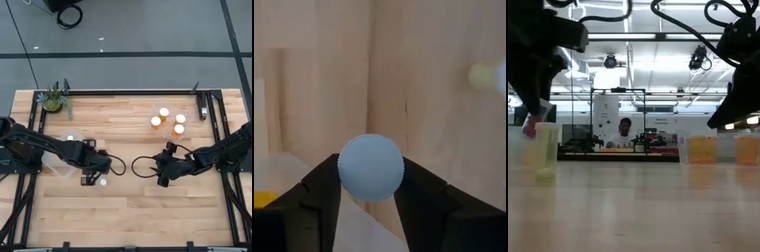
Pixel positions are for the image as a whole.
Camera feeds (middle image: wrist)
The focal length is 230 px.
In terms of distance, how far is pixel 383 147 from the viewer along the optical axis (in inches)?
3.55

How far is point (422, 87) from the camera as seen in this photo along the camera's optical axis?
0.590 ft

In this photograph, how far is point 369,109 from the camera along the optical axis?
7.29 inches

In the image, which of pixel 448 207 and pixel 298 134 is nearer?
pixel 448 207

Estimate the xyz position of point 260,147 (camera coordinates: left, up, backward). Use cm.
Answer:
(11.1, -2.0, -19.7)

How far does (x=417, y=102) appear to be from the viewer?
18.2cm

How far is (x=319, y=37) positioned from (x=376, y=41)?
45mm

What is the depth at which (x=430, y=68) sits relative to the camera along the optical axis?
6.96 inches

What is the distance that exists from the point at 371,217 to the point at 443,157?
0.273 ft

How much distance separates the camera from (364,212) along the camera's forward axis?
0.20 m

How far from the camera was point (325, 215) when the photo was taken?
67 mm

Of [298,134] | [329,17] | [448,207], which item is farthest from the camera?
[298,134]

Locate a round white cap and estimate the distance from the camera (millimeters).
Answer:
(369,168), 89 millimeters

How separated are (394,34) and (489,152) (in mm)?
116

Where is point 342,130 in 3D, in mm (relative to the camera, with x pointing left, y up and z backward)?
(32, -4, -190)

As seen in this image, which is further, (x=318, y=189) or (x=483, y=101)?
(x=483, y=101)

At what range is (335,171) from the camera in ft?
0.28
